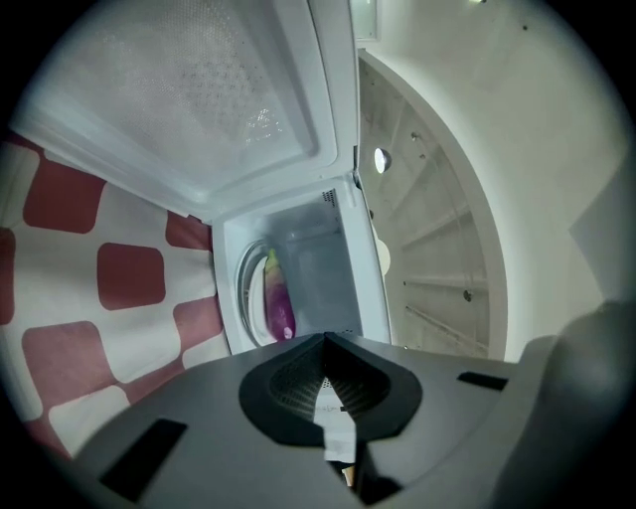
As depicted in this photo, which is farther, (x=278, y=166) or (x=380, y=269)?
(x=380, y=269)

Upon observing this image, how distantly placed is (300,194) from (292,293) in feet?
1.02

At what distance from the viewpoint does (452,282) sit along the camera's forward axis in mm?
2559

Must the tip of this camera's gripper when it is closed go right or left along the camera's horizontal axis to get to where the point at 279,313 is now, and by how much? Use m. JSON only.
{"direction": "left", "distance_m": 0.077}

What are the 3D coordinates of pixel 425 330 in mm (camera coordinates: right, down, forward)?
(3180, 2173, 3703)

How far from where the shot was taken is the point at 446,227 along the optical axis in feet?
8.38

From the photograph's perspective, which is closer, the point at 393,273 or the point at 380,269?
the point at 380,269

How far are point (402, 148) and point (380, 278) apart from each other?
4500 mm

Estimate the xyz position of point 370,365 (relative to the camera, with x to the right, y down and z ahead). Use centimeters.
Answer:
(2.4, 5.2, 6.2)

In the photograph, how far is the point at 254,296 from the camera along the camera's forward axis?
0.25m

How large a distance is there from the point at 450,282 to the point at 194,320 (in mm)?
3912

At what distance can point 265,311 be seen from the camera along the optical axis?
257mm

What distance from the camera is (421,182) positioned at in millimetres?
2914

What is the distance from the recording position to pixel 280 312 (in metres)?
0.24

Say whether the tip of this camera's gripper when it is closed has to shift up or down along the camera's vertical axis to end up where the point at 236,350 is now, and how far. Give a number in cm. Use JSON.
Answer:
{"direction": "down", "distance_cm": 9.4}

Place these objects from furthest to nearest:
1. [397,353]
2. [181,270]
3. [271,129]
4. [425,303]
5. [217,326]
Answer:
[425,303]
[217,326]
[181,270]
[271,129]
[397,353]

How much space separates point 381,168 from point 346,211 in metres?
3.28

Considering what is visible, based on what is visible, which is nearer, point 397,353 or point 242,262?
point 397,353

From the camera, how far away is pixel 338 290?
0.43m

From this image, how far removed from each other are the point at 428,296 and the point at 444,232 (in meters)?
1.85

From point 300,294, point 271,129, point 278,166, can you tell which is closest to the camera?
point 271,129

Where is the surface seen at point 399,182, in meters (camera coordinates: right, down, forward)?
(2.284, -2.177, 3.717)

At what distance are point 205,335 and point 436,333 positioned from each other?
15.853 feet

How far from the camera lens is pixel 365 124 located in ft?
12.21

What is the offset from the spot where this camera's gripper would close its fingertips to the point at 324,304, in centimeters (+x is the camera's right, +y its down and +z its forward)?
(0.5, 8.5, 32.5)

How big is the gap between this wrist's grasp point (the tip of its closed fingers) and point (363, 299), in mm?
76

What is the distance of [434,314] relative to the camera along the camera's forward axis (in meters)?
3.26
